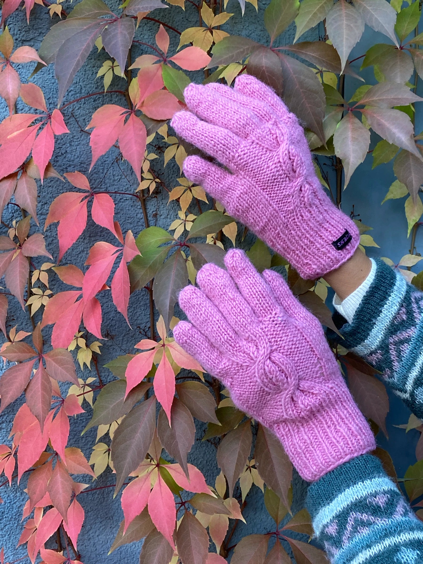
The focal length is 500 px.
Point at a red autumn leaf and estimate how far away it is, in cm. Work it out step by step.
Pixel: (32, 443)
Endpoints: (18, 483), (50, 411)
Span in the image = sqrt((50 - 18)^2 + (483 - 411)^2) = 79 px
Actual span ≈ 8.8 cm
Distance = focal length * actual span / span in the image = 500 * 8.8 / 79 = 55.7 cm
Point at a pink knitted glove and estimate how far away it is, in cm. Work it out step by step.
Pixel: (273, 362)
Endpoints: (200, 269), (347, 459)
Span in the image = sqrt((347 - 200)^2 + (459 - 269)^2) = 240 px
Actual span ≈ 21.7 cm
Distance = focal length * actual span / span in the image = 500 * 21.7 / 240 = 45.2 cm
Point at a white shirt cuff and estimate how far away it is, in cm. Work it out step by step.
Pixel: (354, 296)
Endpoints: (341, 315), (375, 263)
Span in the image = sqrt((375 - 341)^2 + (315 - 263)^2) = 62 px
Actual span ≈ 5.9 cm
Distance = focal length * actual span / span in the image = 500 * 5.9 / 62 = 47.6 cm
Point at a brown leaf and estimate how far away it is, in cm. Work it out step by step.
Pixel: (273, 463)
Endpoints: (260, 426), (288, 508)
Span in the image = sqrt((288 - 260)^2 + (508 - 426)^2) = 87 px
Actual span ≈ 9.1 cm
Distance = focal length * actual span / span in the image = 500 * 9.1 / 87 = 52.3 cm
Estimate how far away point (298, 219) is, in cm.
46.1
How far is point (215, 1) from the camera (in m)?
0.577
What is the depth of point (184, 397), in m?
0.523
